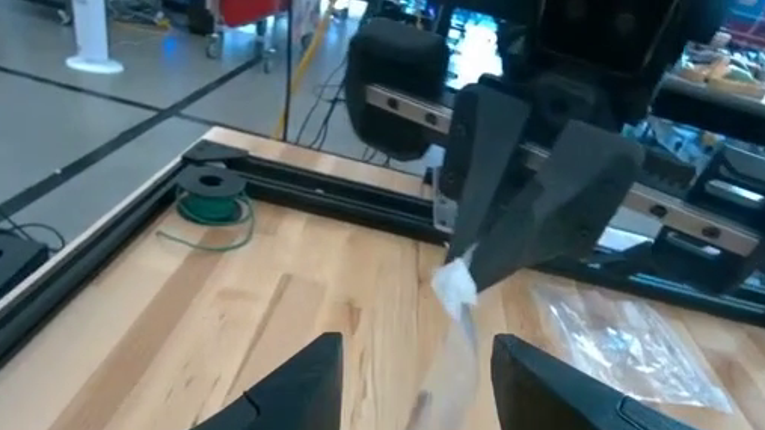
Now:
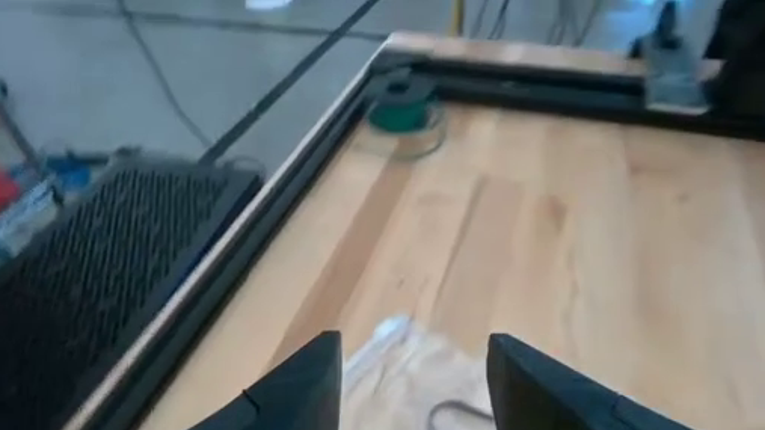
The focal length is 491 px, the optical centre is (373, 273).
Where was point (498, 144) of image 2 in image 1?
[305, 245]
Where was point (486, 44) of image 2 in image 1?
[302, 152]
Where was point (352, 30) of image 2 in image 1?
[183, 112]
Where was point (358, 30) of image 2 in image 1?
[189, 114]
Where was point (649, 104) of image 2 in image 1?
[435, 225]
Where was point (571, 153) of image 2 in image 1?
[370, 260]
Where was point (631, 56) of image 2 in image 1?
[425, 182]
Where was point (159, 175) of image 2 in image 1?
out of view
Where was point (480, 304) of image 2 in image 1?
hidden
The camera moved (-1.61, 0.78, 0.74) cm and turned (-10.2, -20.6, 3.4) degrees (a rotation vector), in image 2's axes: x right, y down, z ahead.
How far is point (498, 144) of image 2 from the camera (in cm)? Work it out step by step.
Same point in image 1: (305, 245)
Lens distortion: small
With the camera's turn undone = (305, 245) rotated by (10.2, 20.6, -3.4) degrees = (480, 152)
Disparity in x = 480 - 498 = -18 px
Pixels from centre = 480 - 373 = 107 px
Depth = (focal length * move right - pixels from centre * move ahead) / disparity = (491 * (-1.61) - 107 * 0.74) / (-18) = (-790.51 - 79.18) / (-18) = -869.69 / (-18) = 48.3 cm
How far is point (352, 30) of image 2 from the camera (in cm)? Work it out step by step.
Same point in image 1: (183, 112)
Lens distortion: small
With the camera's turn undone = (183, 112) rotated by (10.2, 20.6, -3.4) degrees = (350, 31)
Disparity in x = 350 - 352 = -2 px, too small to triangulate
Estimated depth ~ 272.9 cm
